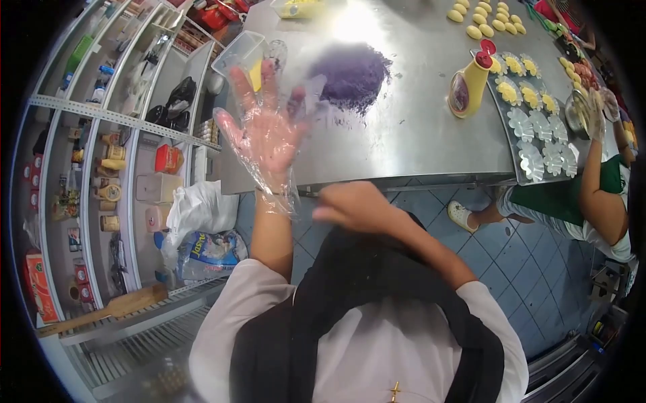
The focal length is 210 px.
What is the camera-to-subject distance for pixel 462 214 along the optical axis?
1135mm

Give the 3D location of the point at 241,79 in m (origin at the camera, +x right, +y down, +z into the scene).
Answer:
(-0.107, -0.158, 0.204)

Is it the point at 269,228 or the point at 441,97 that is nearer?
the point at 269,228

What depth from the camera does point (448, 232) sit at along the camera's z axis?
47.12 inches

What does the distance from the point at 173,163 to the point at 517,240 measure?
8.764 feet

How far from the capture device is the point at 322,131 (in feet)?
1.715

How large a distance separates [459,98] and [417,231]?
34.2 cm

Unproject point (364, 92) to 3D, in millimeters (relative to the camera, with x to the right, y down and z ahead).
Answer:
(94, -298, 470)

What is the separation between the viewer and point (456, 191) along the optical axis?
1.221 meters

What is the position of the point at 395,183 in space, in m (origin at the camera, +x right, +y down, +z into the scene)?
(0.441, -0.157, 1.284)

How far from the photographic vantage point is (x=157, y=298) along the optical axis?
0.875 metres

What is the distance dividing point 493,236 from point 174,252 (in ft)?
7.036

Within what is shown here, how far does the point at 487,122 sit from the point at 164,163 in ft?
5.949

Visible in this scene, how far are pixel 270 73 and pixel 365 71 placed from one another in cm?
35.4

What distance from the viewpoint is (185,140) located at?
1283mm

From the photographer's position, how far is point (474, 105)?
1.087ft

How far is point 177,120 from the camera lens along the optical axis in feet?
4.357

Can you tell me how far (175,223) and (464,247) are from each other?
1.900 metres

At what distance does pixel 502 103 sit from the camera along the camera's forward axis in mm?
385
